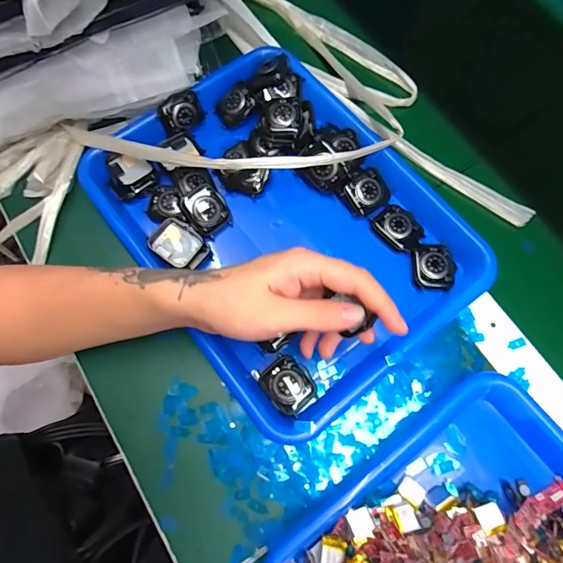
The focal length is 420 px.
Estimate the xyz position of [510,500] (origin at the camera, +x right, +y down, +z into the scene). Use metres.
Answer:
(0.172, 0.165, 0.316)

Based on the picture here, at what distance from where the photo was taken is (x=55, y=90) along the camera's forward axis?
36.3 centimetres

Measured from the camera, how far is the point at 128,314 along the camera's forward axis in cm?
30.6

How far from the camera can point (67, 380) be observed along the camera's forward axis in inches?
33.12

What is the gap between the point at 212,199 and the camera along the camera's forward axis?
1.281ft

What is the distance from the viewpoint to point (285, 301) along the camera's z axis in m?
0.27

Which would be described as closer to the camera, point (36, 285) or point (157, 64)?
point (36, 285)

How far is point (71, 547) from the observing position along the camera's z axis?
34.0 cm

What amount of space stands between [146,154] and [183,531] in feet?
1.04

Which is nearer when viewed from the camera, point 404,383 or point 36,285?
point 36,285

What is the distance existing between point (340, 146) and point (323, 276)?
175 millimetres

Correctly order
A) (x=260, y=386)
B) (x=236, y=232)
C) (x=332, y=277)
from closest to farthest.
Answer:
1. (x=332, y=277)
2. (x=260, y=386)
3. (x=236, y=232)

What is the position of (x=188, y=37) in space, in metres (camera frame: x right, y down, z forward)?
(-0.084, -0.219, 0.378)

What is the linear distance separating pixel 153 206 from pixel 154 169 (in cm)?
3.6

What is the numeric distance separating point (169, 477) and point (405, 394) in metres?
0.20

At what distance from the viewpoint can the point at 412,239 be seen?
0.39 m

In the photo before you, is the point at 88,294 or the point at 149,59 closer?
the point at 88,294

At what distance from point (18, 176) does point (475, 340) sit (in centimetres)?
46.0

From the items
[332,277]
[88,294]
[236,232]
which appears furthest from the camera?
[236,232]

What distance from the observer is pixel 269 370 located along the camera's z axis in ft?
1.16

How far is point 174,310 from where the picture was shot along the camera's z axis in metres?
0.28

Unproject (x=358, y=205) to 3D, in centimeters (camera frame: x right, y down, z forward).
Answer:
(7.3, -7.1, 39.7)

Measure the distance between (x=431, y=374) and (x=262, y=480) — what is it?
0.547 feet
